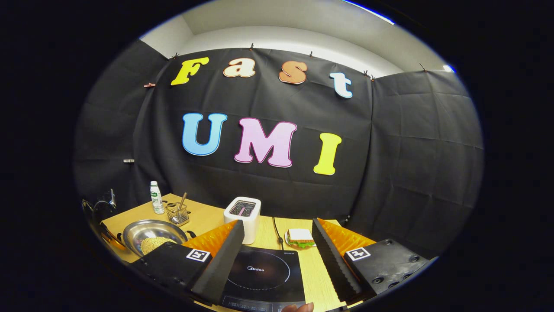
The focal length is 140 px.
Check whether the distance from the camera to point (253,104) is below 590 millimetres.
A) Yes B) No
B) No
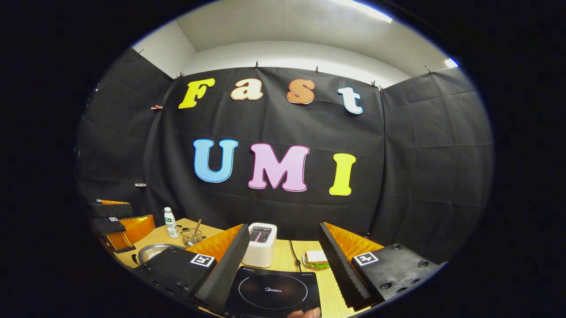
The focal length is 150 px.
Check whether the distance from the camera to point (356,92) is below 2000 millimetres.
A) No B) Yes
B) Yes
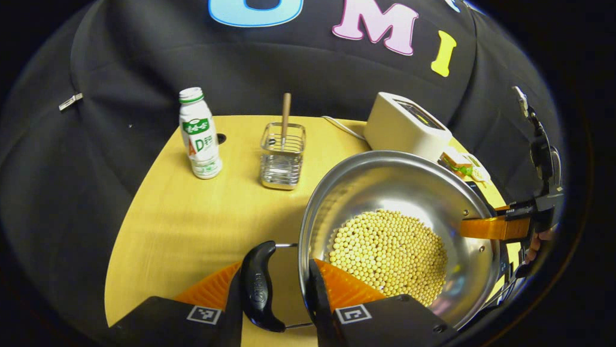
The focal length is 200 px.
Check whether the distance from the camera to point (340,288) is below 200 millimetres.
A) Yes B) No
A) Yes
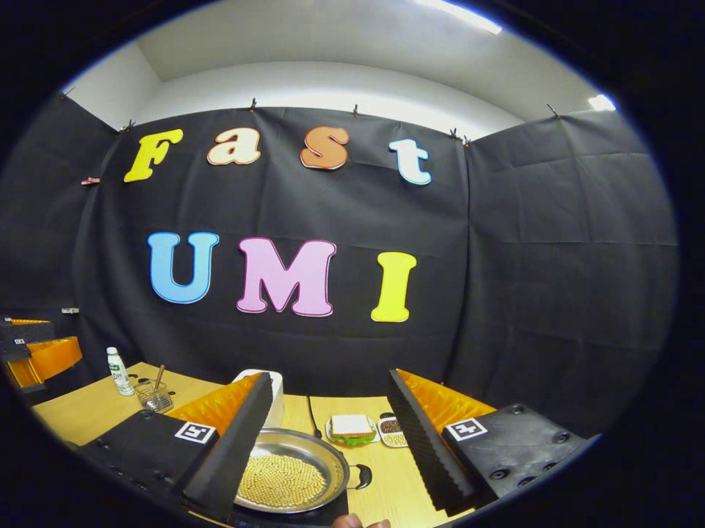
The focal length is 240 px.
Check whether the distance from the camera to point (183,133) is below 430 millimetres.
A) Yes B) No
B) No
